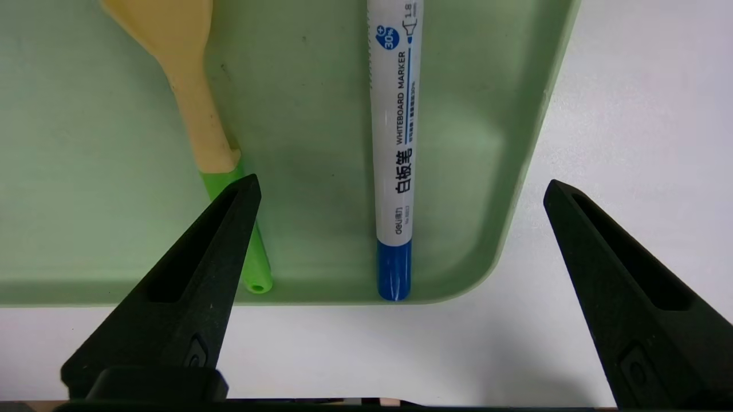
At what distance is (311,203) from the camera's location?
0.163 meters

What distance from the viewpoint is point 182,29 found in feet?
0.351

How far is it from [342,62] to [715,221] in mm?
189

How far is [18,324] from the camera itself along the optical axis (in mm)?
220

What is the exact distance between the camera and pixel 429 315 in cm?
21.9

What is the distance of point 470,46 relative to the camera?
12.3cm

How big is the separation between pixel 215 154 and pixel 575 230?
118 mm

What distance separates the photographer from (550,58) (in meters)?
0.120

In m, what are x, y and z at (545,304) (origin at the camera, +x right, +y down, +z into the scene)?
(0.102, 0.056, 0.214)

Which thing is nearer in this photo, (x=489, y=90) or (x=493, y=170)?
(x=489, y=90)

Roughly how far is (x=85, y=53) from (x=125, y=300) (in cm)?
9.8

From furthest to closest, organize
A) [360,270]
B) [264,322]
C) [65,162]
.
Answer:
[264,322] > [360,270] > [65,162]

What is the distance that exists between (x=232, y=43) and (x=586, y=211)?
0.119 m

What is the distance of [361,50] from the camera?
123mm

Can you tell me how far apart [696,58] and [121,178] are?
0.222 metres

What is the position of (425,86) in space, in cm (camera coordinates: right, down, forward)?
(2.0, -4.3, 13.1)

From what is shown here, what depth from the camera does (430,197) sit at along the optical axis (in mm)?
162

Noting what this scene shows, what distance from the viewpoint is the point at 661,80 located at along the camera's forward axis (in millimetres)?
133

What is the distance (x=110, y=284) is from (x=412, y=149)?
0.570 feet

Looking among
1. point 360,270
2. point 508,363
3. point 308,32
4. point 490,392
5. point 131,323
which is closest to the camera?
point 131,323

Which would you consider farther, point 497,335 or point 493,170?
point 497,335

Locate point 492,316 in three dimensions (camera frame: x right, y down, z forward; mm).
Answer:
(73, 65, 221)
